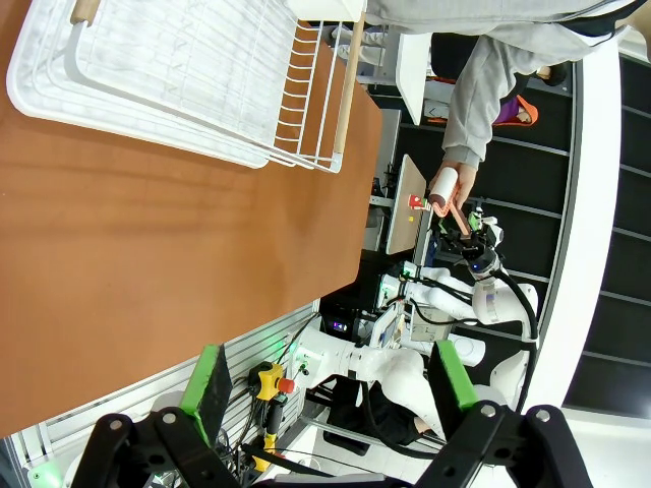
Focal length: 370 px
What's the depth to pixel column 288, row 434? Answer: 1.2 m
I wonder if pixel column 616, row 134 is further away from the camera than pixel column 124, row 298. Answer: yep
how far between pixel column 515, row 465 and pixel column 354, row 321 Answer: 2.4 m
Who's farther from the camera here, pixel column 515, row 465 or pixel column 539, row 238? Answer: pixel column 539, row 238
